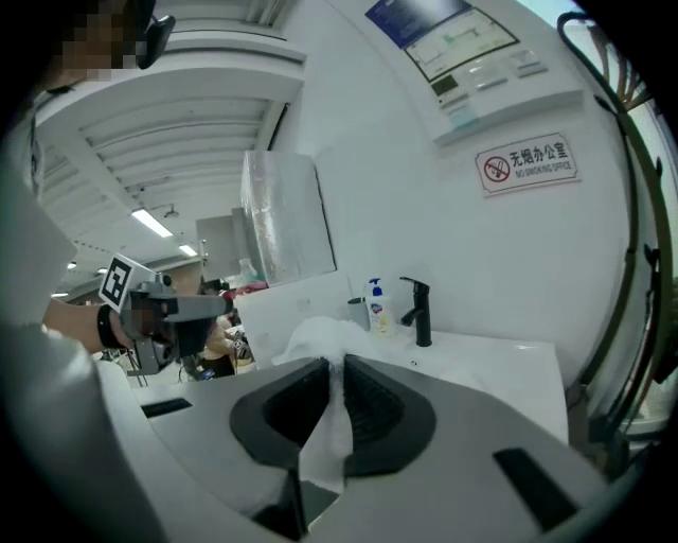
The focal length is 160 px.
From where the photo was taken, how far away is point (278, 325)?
0.588 meters

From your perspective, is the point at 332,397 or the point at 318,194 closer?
the point at 332,397

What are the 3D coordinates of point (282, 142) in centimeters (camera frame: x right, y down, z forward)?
(-50.6, -117.6, 112.1)

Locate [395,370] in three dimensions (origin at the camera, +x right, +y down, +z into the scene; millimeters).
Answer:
(34, 58, 86)

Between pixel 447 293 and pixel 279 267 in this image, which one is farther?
pixel 279 267

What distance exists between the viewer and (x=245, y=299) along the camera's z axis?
21.40 inches

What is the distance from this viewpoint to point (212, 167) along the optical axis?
1.508 meters

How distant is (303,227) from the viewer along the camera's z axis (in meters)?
0.759

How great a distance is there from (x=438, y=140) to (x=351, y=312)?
0.614 m

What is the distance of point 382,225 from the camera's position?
1.872 feet

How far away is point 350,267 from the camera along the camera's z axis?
77.3cm

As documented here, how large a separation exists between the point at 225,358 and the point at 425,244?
62.16 inches

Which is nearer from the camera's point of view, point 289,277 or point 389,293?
point 389,293

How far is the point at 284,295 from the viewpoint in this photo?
62.0 cm

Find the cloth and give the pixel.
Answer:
[318,337]

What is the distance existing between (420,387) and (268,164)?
93.4 cm

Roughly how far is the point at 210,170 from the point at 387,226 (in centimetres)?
246.9

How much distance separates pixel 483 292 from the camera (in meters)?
0.344
